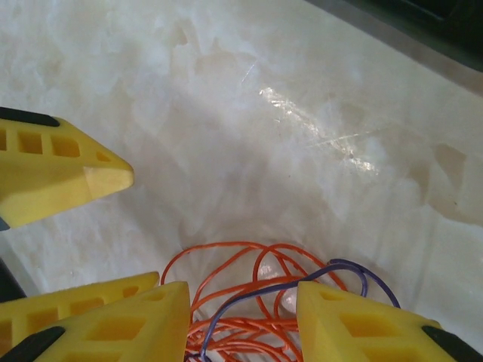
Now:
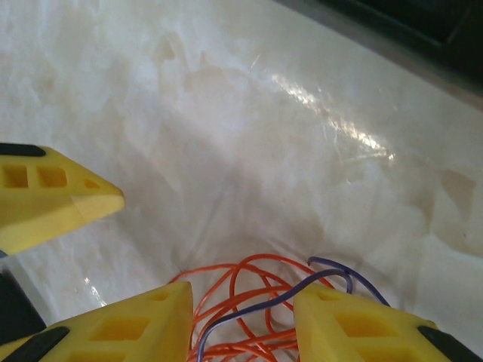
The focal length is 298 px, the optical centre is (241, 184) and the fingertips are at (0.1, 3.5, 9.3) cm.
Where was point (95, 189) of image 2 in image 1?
[106, 162]
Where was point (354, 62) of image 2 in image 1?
[359, 47]
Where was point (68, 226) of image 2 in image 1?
[75, 201]
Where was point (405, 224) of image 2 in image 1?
[402, 195]
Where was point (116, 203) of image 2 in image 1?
[125, 178]
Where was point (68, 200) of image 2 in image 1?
[79, 171]
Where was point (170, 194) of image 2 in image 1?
[177, 173]
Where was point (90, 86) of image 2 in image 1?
[98, 69]
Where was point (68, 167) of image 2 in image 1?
[81, 139]
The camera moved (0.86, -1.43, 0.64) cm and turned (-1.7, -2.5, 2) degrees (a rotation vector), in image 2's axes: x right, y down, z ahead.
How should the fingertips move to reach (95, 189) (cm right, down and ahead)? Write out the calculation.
Same point in image 1: (106, 162)
Lens distortion: small
Without the rotation = (106, 162) rotated by (1.7, 2.5, -2) degrees = (120, 158)
Disparity in y = 158 − 189 = -31 px
Pixels from centre = 158 − 184 = -26 px
Depth = (focal length × move down − pixels from centre × move ahead) ÷ disparity = (298 × (-1.43) − (-26) × 0.64) ÷ (-31) = (-426.14 − (-16.64)) ÷ (-31) = -409.5 ÷ (-31) = 13.2 cm
Right of the camera = (x − centre x) × depth ÷ focal length = (95 − 241) × 13.2 ÷ 298 = -6.5 cm
Down from the camera = (y − centre y) × depth ÷ focal length = (189 − 184) × 13.2 ÷ 298 = 0.2 cm
From the fingertips = (right, down, depth) − fingertips = (-6.5, 0.2, 13.2) − (0.1, 3.5, 9.3) = (-6.6, -3.3, 3.9) cm
Between the fingers? no
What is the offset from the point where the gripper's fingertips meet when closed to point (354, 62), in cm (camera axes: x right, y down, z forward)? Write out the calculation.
Same point in image 1: (359, 47)
Lens distortion: small
Without the rotation = (359, 47) rotated by (1.7, 2.5, -2) degrees = (371, 29)
Disparity in y = 29 − 62 = -33 px
Pixels from centre = 29 − 184 = -155 px
Depth = (focal length × move down − pixels from centre × move ahead) ÷ disparity = (298 × (-1.43) − (-155) × 0.64) ÷ (-33) = (-426.14 − (-99.2)) ÷ (-33) = -326.94 ÷ (-33) = 9.9 cm
Right of the camera = (x − centre x) × depth ÷ focal length = (354 − 241) × 9.9 ÷ 298 = 3.8 cm
Down from the camera = (y − centre y) × depth ÷ focal length = (62 − 184) × 9.9 ÷ 298 = -4.1 cm
From the fingertips = (right, down, depth) − fingertips = (3.8, -4.1, 9.9) − (0.1, 3.5, 9.3) = (3.7, -7.6, 0.6) cm
Between the fingers? no
